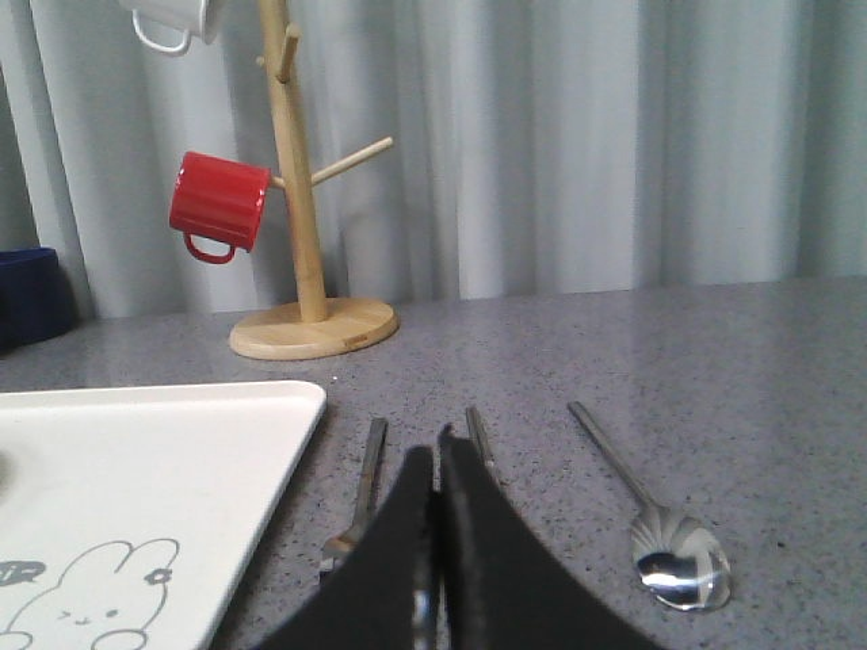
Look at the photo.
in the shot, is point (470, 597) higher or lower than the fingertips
Lower.
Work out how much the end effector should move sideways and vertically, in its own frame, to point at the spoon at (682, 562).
Right by 0.098 metres; down by 0.119 metres.
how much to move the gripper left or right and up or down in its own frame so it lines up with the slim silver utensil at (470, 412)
Right by 0.021 metres; down by 0.139 metres.
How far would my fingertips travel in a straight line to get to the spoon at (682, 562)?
Roughly 0.195 metres.
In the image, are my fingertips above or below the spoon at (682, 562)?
Above.
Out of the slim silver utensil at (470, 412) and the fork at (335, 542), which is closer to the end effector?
The fork.
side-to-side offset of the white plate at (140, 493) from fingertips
Left by 0.157 metres.
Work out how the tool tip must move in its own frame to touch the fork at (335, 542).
Left by 0.042 metres; down by 0.115 metres; forward by 0.126 metres.
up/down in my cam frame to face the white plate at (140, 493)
Down.
